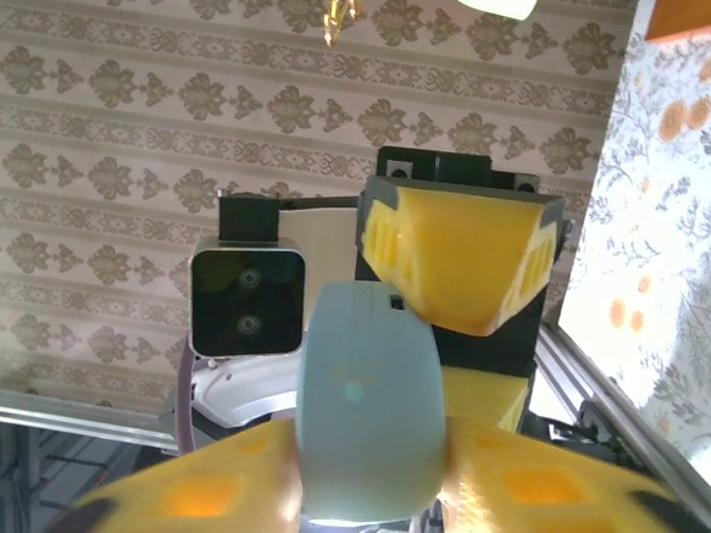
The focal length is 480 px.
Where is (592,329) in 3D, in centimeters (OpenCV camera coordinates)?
(28.4, 7.6, 56.4)

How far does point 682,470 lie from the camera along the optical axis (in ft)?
1.23

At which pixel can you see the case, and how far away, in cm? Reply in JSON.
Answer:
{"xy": [367, 394], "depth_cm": 8.6}

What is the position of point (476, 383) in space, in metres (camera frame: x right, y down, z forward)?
(0.041, 0.039, 0.160)

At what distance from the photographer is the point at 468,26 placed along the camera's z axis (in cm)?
65.8

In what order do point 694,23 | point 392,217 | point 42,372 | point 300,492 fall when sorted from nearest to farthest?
point 300,492 → point 392,217 → point 694,23 → point 42,372

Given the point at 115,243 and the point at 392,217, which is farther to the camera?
the point at 115,243

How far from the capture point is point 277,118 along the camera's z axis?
2.328 ft

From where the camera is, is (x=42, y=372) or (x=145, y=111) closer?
(x=145, y=111)

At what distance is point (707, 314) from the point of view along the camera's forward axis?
0.37 metres

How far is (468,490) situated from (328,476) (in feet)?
0.08

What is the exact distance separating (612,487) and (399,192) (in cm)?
7.4

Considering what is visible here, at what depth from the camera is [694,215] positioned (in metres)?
0.40

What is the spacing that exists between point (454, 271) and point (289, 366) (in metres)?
0.28

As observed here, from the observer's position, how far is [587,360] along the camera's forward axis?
1.853 feet

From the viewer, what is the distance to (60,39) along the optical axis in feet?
2.30

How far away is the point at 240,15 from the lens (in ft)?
2.22
